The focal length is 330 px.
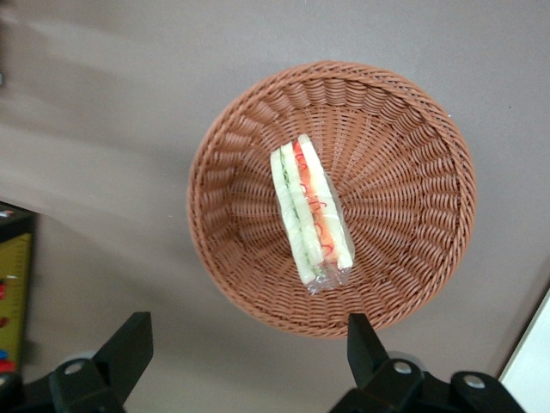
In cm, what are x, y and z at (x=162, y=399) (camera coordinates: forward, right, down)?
(49.5, -17.1, 28.2)

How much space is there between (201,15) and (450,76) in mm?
272

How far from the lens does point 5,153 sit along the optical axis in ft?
1.36

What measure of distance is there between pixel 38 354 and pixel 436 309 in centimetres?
56.8

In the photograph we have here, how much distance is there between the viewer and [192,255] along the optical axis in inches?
16.90

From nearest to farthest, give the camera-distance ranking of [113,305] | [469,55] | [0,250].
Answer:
[469,55] < [0,250] < [113,305]

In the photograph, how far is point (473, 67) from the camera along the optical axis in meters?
0.34

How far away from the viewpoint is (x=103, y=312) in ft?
1.52

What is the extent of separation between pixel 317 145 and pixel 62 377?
1.012 ft

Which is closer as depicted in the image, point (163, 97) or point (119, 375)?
point (119, 375)

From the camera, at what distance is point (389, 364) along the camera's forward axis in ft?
0.35

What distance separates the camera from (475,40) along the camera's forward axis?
33.9 cm

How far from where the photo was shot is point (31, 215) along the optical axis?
421 millimetres

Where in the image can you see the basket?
(391, 194)

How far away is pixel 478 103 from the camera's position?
13.93 inches

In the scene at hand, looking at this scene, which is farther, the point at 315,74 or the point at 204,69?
the point at 204,69

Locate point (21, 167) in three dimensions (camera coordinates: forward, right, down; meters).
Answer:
(0.417, -0.321, -0.055)

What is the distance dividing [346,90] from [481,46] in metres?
0.15
